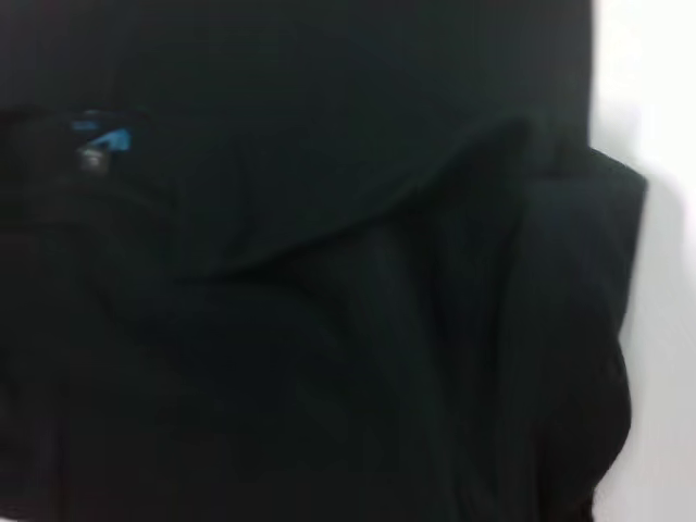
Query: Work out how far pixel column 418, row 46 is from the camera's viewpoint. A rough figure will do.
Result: Roughly 32 centimetres from the viewpoint.
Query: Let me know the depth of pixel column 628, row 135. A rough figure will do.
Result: Approximately 27 centimetres.
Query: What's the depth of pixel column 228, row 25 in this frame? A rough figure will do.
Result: Around 37 centimetres.
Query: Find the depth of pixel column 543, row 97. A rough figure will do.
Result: The depth is 29 centimetres.
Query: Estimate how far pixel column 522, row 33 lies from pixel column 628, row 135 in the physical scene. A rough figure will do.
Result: About 7 centimetres apart.
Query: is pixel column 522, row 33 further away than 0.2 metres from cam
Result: Yes.
